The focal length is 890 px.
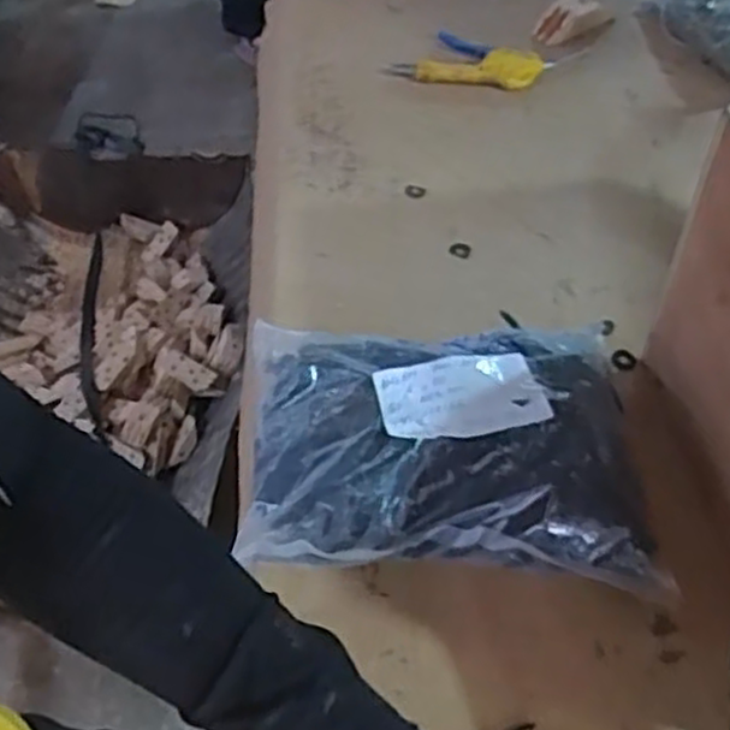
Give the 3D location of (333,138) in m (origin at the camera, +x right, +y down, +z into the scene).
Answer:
(-0.031, -0.226, 0.885)

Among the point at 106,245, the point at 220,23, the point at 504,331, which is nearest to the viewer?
the point at 504,331

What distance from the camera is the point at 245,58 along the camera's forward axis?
2.353m

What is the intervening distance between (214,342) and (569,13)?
0.865 m

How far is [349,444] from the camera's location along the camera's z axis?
591 mm

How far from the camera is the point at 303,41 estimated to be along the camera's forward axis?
3.272 ft

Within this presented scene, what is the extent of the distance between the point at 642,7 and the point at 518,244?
387 mm

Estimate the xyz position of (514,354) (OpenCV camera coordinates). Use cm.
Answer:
(10.5, -0.8, 62.5)

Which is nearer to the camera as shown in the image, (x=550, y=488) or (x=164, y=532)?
(x=164, y=532)

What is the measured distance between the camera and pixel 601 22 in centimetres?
96.8

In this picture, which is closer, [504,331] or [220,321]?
[504,331]

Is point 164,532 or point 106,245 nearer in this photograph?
point 164,532

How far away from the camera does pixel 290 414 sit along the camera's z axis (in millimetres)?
636

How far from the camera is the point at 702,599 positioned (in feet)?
1.884

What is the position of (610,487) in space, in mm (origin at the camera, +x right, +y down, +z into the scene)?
(159, 80, 577)

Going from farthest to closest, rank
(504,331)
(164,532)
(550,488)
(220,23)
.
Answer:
(220,23), (504,331), (550,488), (164,532)

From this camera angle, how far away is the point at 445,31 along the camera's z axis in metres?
0.976

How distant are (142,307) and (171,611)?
1.418 metres

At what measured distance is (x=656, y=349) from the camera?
67.2cm

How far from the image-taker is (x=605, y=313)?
726 millimetres

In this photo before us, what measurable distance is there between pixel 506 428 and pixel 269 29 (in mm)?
658

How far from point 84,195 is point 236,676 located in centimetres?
176.3

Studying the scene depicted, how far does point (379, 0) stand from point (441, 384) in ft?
2.061
